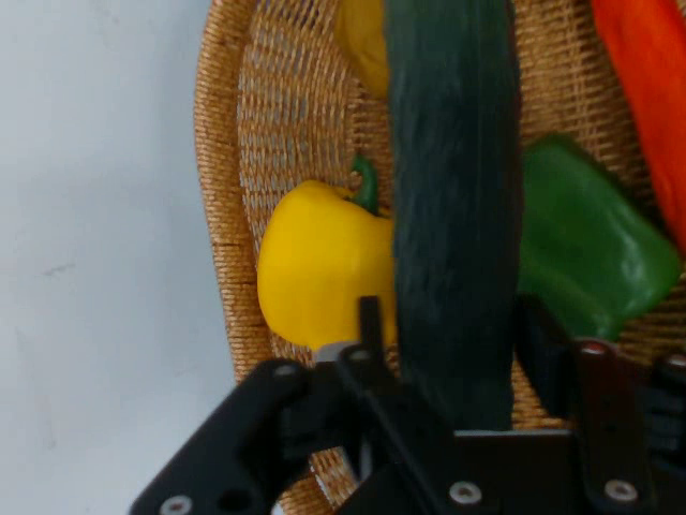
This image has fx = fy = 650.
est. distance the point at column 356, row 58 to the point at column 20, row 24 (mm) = 257
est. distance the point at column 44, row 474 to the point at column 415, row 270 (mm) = 391
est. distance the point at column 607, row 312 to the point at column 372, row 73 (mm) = 144
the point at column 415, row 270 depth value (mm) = 171
